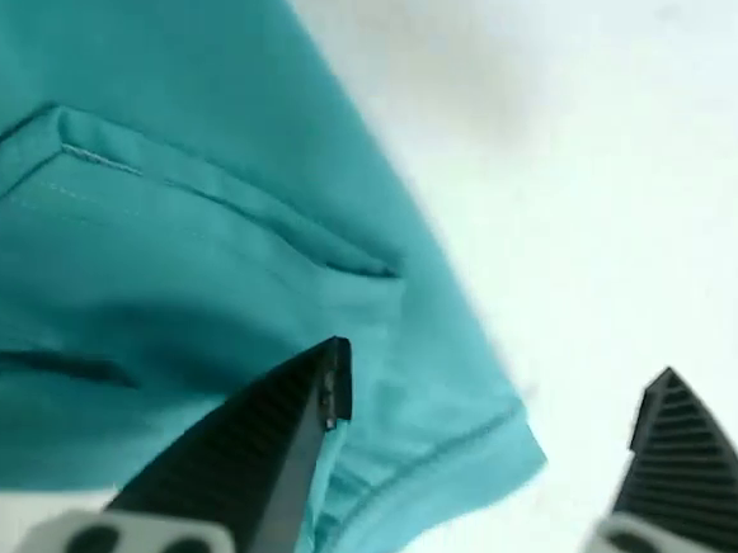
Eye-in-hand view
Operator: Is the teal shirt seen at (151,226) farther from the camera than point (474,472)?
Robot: Nope
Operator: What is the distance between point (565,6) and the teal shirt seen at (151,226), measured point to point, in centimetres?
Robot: About 12.8 centimetres
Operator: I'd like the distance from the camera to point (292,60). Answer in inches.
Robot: About 6.0 inches
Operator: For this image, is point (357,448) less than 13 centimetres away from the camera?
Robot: Nope
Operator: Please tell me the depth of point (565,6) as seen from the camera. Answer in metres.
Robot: About 0.158 metres
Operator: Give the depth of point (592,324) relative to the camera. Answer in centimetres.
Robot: About 18.4 centimetres
